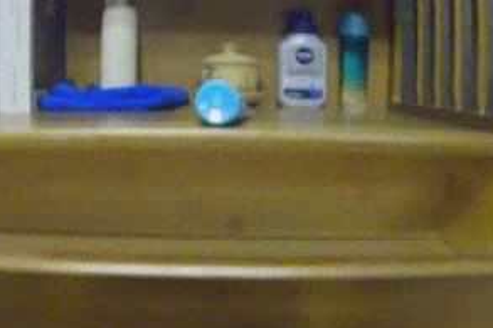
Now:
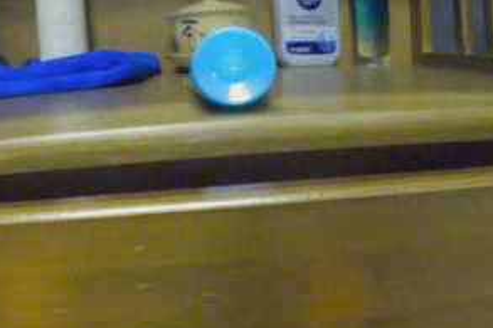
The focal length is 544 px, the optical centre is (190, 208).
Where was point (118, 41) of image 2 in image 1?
[159, 76]
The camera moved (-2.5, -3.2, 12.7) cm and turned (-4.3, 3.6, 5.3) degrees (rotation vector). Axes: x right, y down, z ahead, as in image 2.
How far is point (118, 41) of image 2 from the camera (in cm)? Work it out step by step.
Match in image 1: (159, 76)
Lens distortion: too large to triangulate
Depth by eye ≈ 53.3 cm
